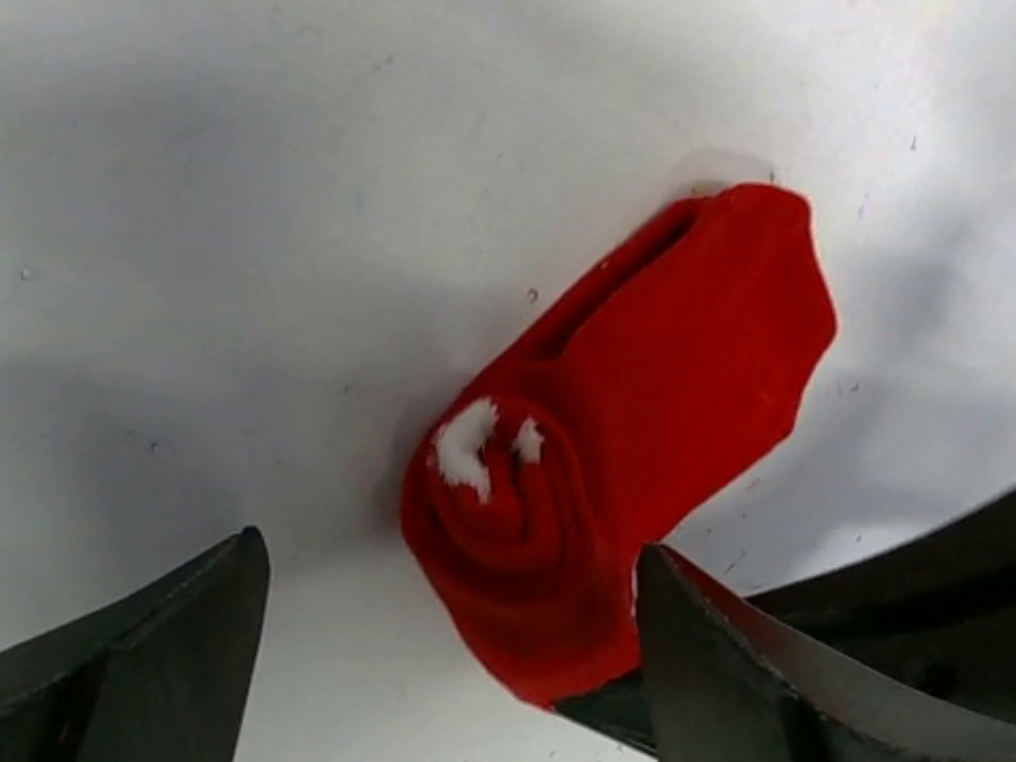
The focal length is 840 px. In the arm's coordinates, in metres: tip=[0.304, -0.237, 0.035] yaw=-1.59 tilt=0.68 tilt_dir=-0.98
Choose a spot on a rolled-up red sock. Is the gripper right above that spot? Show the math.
Rolled-up red sock: pixel (660, 378)
Where the gripper would land: (383, 492)
Offset right in the image ~ 0.062 m
Offset up in the image ~ 0.015 m
Image right, in the arm's axes = (cos(yaw), sin(yaw)) = (cos(-1.59), sin(-1.59)) = (-0.019, -1.000)
Image up, in the arm's axes = (-sin(yaw), cos(yaw)) = (1.000, -0.019)
Move = offset right * image right + offset up * image up = 0.062 * (-0.019, -1.000) + 0.015 * (1.000, -0.019) = (0.014, -0.062) m
New position = tip + move = (0.304, -0.237) + (0.014, -0.062) = (0.318, -0.299) m
Length of the move = sqrt(0.014**2 + (-0.062)**2) = 0.064 m
Lined up (within 0.02 m)? 0.064 >= 0.02, so no
